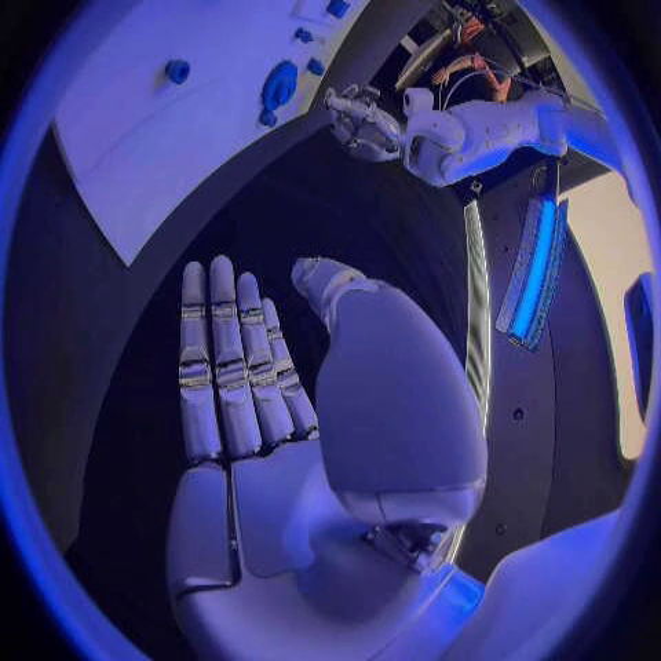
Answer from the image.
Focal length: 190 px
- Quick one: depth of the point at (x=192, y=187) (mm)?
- 174 millimeters.
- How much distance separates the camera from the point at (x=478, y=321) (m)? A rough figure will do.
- About 1.42 meters from the camera.
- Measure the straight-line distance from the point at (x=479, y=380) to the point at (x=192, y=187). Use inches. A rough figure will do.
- About 73 inches, straight-line.
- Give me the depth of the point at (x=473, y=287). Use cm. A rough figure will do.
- About 159 centimeters from the camera.
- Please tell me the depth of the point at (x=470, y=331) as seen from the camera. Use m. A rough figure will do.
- Around 1.45 meters.
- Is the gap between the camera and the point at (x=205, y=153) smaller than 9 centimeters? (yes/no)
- no
